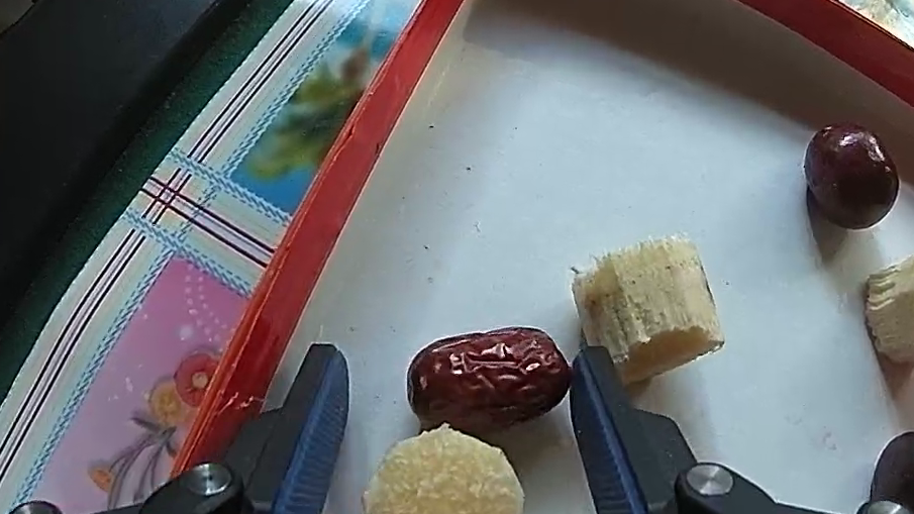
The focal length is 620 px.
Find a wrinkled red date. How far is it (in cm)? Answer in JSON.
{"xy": [502, 376], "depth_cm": 11.4}
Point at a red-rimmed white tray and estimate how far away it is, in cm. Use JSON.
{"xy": [603, 80], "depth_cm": 16.8}
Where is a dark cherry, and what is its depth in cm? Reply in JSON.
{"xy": [849, 171], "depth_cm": 14.3}
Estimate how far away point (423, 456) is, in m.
0.099
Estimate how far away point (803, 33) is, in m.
0.170
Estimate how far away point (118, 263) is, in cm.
13.5
